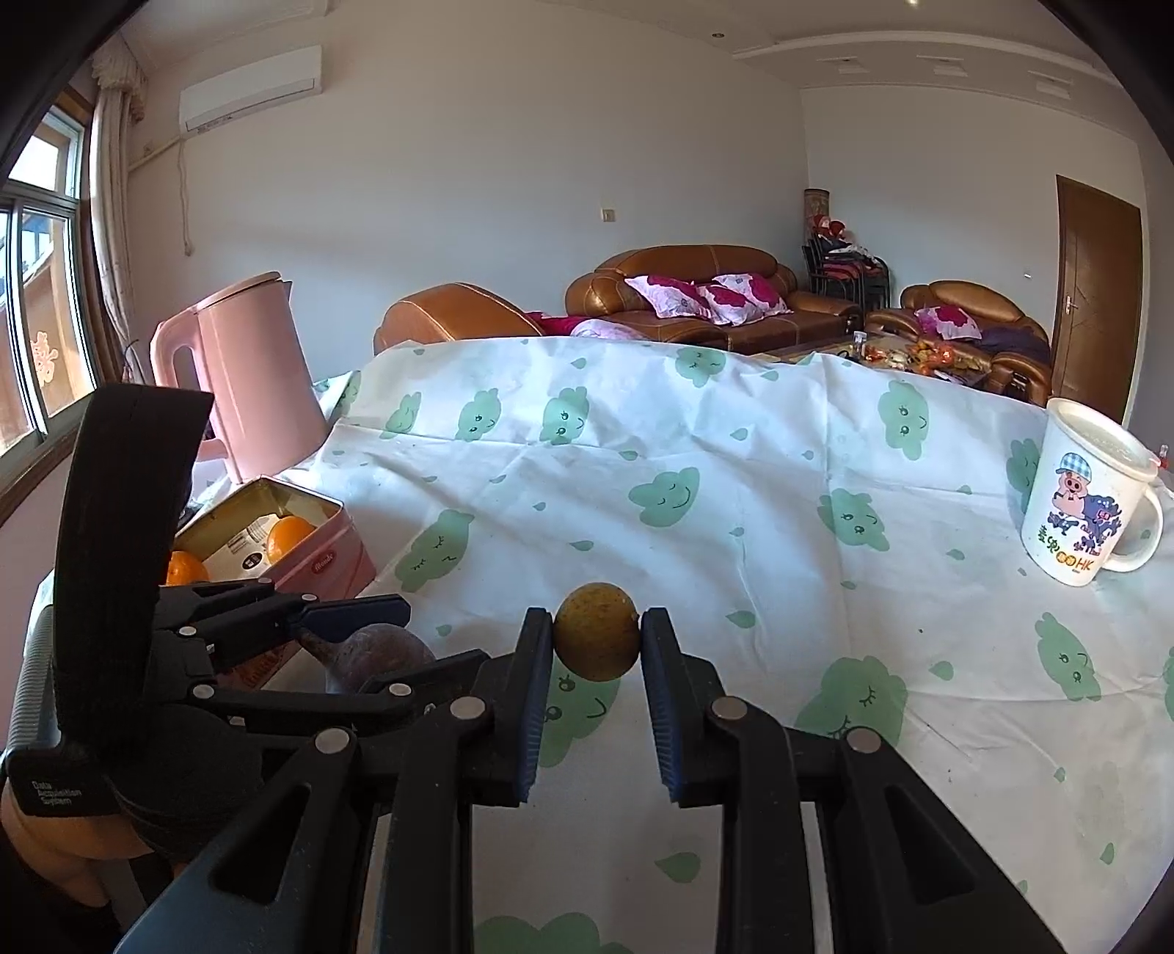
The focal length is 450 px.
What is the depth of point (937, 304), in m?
2.496
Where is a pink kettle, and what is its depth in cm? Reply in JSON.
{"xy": [242, 339], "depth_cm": 33.3}
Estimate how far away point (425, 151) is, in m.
1.753
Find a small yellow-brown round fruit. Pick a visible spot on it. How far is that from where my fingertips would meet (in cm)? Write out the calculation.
Where the fingertips would meet: at (596, 629), depth: about 12.9 cm
Small yellow-brown round fruit: at (596, 624), depth: about 11.4 cm
Ahead = object depth - fingertip depth = 11.4 - 12.9 = -1.5 cm
Right of the fingertips: about 0.0 cm
Down from the fingertips: about -0.6 cm
Straight-line distance = sqrt(ahead^2 + right^2 + down^2) = sqrt((-1.5)^2 + 0.0^2 + (-0.6)^2) = 1.6 cm
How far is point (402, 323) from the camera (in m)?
1.408
